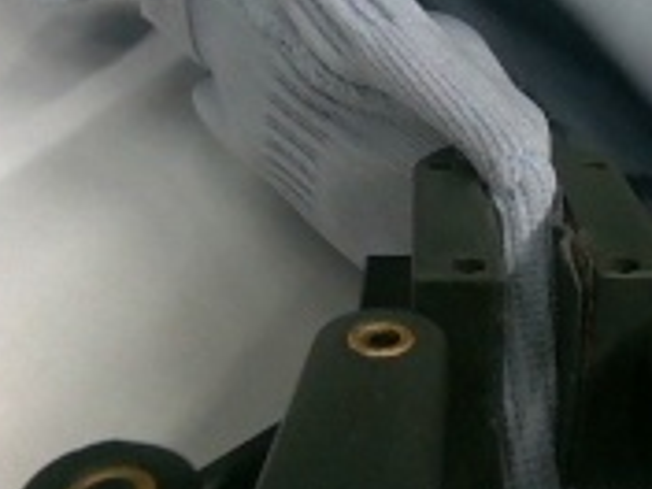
Say which is nearer to the lens: the spot at pixel [535, 135] or the spot at pixel [161, 364].
the spot at pixel [535, 135]

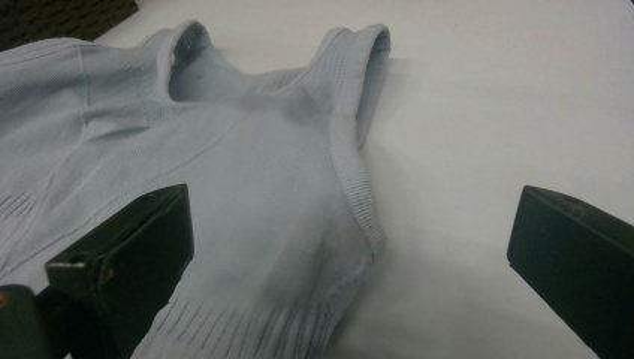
Say which is nearer to the lens: the spot at pixel [280, 72] or the spot at pixel [558, 202].
the spot at pixel [558, 202]

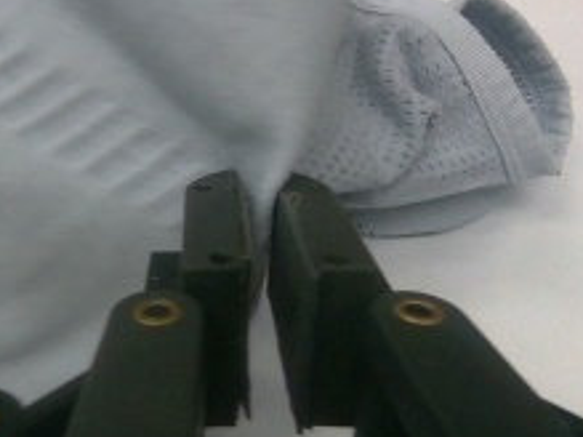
Say which is nearer to the lens: the spot at pixel [288, 86] or the spot at pixel [523, 185].
the spot at pixel [288, 86]

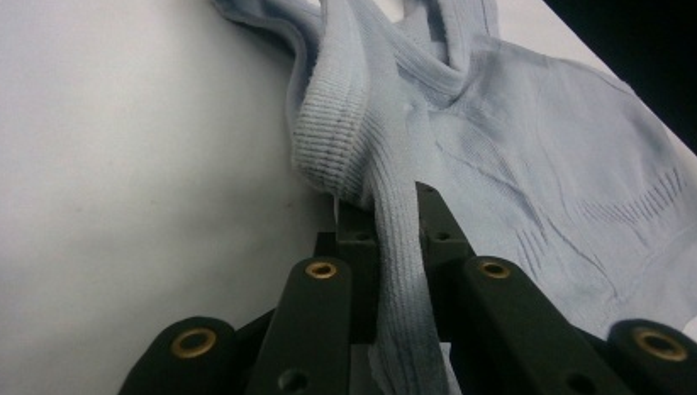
Say which is nearer to the lens: the spot at pixel [480, 226] or the spot at pixel [117, 161].
the spot at pixel [117, 161]

